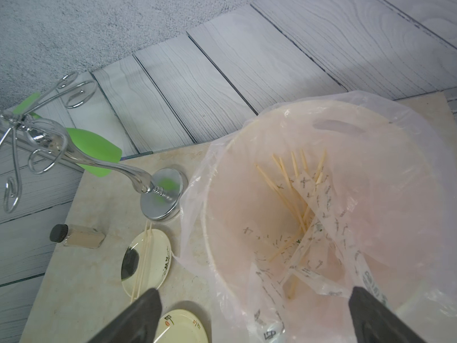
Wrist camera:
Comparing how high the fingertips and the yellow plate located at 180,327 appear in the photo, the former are higher.
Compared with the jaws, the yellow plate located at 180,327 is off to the left.
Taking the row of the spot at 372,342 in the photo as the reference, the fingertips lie above it.
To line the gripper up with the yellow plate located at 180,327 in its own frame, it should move 161 millimeters to the left and 347 millimeters down.
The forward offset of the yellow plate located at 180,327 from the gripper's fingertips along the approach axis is 170 millimeters.
